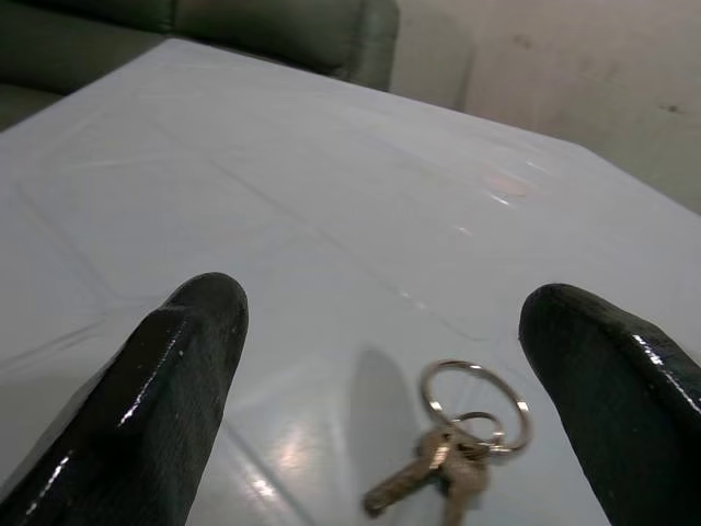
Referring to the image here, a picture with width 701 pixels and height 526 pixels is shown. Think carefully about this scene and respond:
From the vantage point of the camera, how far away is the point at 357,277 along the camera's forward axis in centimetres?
21.5

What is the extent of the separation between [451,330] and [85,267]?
6.03 inches

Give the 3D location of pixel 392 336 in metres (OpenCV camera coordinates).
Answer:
(0.016, 0.032, 0.184)

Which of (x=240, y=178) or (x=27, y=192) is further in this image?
(x=240, y=178)

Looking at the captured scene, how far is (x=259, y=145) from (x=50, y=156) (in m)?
0.143

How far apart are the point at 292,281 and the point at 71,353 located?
9.0cm

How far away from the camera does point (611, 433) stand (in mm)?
71

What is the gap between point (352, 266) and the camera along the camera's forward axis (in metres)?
0.223

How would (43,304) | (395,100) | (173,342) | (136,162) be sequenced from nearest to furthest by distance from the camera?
(173,342)
(43,304)
(136,162)
(395,100)

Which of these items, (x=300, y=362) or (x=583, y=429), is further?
(x=300, y=362)

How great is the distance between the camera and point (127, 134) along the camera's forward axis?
288 millimetres

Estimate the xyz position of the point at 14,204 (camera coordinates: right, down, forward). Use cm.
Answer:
(-14.6, -2.4, 18.7)

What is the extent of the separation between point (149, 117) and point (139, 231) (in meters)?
0.172

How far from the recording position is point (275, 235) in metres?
0.227

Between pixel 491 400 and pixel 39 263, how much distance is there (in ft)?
0.581

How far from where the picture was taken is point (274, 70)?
0.641 metres

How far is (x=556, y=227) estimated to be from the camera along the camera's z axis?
0.380 m

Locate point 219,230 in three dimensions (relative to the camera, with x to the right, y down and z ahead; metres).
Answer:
(-0.066, -0.015, 0.216)

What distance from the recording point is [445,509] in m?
0.123

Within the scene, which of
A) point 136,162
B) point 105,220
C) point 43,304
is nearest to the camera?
point 43,304

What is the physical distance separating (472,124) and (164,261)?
64.4 cm

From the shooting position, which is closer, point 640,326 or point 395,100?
point 640,326

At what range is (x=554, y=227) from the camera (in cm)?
37.8
